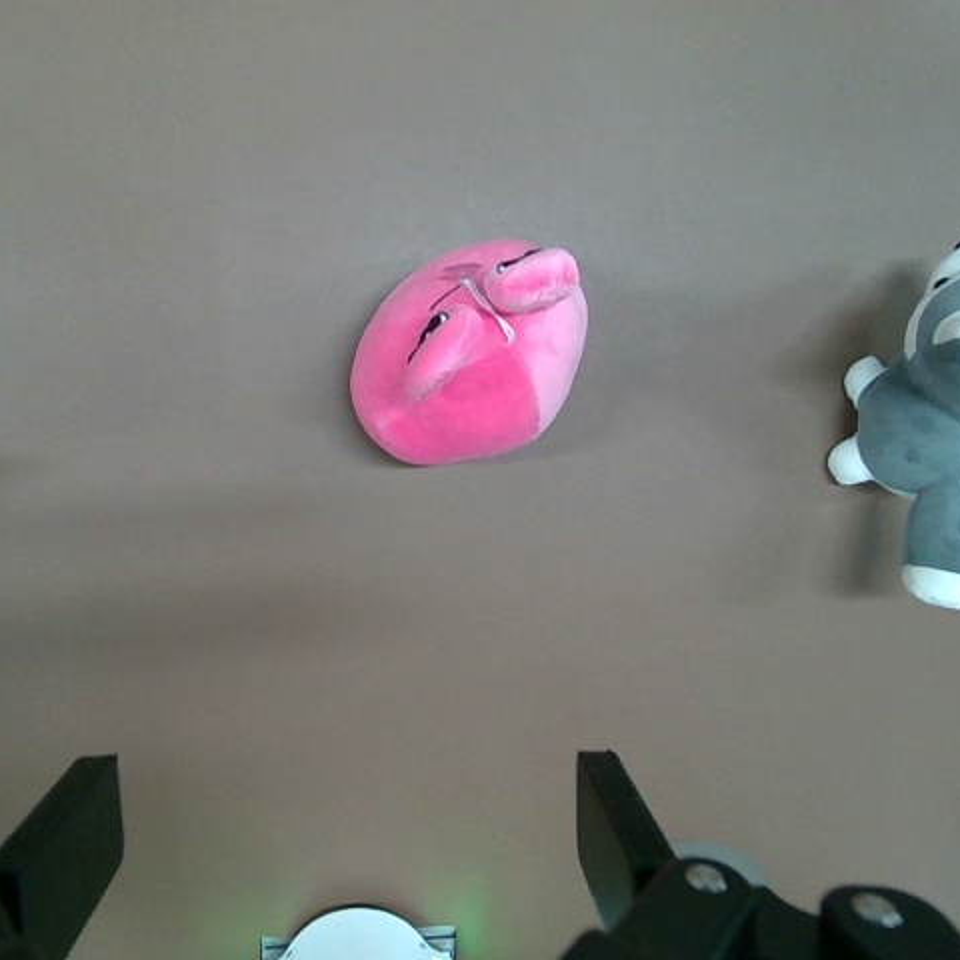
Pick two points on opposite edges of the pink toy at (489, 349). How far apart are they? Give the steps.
Physical span ≈ 17.1 cm
Edges: (352, 372), (585, 333)
Apparent span = √((585 - 352)² + (372 - 333)²) = 236 px
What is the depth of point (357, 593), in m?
0.68
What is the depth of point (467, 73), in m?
0.61
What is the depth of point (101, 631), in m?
0.67
